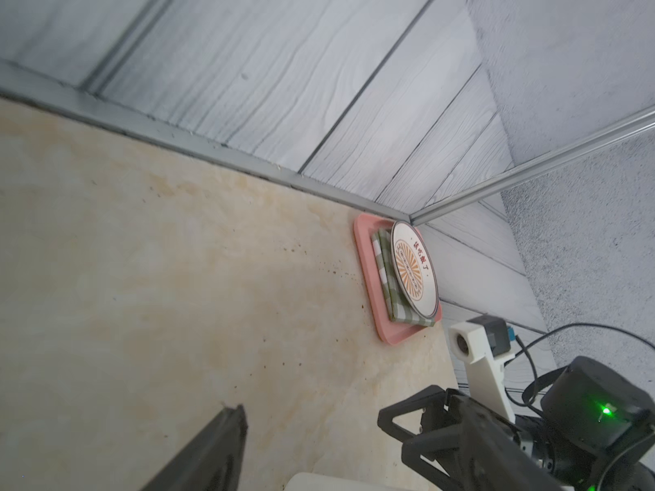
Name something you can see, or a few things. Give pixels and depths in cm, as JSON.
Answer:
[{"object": "green checked cloth", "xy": [386, 277], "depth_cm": 47.7}]

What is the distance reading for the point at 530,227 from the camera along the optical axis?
0.604 metres

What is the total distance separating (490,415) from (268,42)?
0.354m

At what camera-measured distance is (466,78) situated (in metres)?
0.338

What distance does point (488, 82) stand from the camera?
1.161 feet

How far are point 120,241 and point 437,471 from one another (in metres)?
0.288

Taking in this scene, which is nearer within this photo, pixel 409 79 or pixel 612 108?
pixel 409 79

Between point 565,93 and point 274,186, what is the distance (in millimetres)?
454

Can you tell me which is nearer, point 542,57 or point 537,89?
point 542,57

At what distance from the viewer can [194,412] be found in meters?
0.208

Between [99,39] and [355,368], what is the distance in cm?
39.3

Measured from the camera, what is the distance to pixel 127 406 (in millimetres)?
180

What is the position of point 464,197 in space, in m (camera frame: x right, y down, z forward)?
(0.331, -0.106, 0.653)

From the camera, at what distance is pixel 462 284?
673 millimetres

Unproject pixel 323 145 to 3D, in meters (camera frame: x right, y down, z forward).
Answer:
(-0.004, -0.125, 0.374)

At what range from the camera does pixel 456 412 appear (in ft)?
0.787

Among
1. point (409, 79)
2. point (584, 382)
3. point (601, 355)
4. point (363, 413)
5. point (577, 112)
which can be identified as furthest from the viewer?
point (601, 355)

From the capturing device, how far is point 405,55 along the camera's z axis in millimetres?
286
